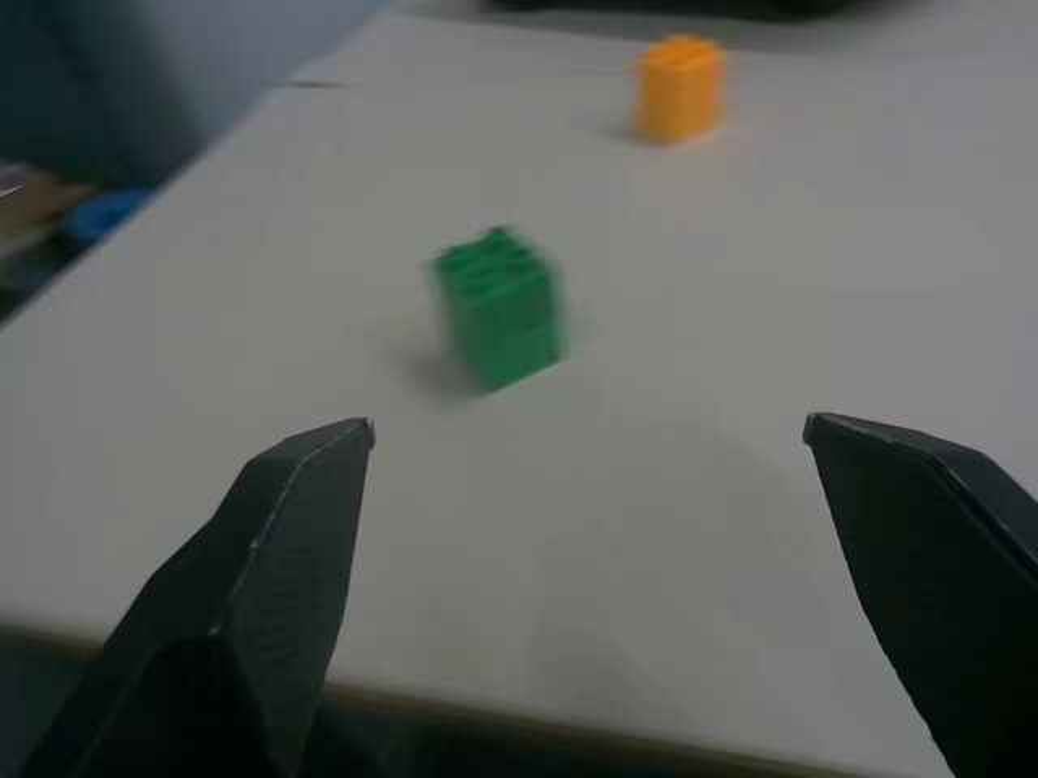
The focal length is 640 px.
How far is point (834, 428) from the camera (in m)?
0.094
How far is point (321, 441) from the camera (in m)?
0.083
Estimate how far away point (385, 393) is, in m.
0.210
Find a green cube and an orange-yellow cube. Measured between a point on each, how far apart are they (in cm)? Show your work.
Green cube: pixel (500, 307), depth ≈ 20.0 cm
Orange-yellow cube: pixel (680, 89), depth ≈ 32.1 cm
Gap across the image ≈ 15.3 cm
Depth gap = 32.1 - 20.0 = 12.1 cm
Total distance = √(gap across the image² + depth gap²) = √(15.3² + 12.1²) = 19.5 cm
